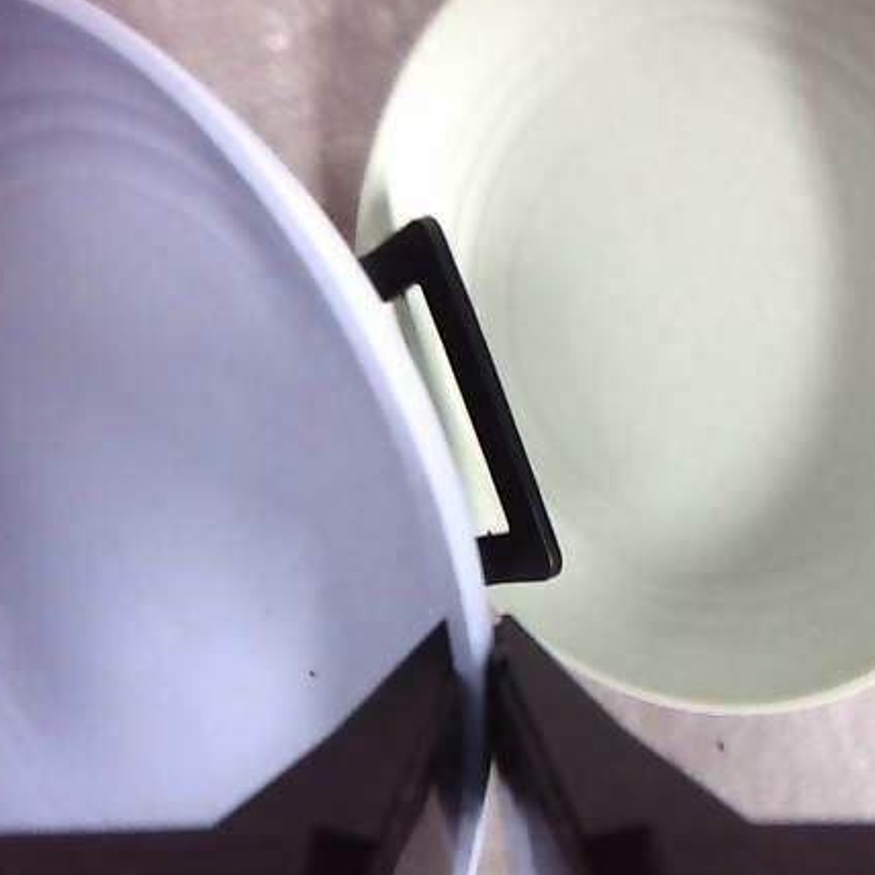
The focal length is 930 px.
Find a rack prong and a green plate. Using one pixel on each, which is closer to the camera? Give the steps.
Rack prong: at (473, 405), depth ≈ 26.3 cm
Green plate: at (749, 315), depth ≈ 23.9 cm
Compare the depths: 23.9 < 26.3
Closer to the camera: green plate
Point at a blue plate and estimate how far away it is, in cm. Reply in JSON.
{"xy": [117, 461], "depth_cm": 17.3}
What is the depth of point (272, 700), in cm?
17.0
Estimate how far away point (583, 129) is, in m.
0.250
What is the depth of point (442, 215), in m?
0.275
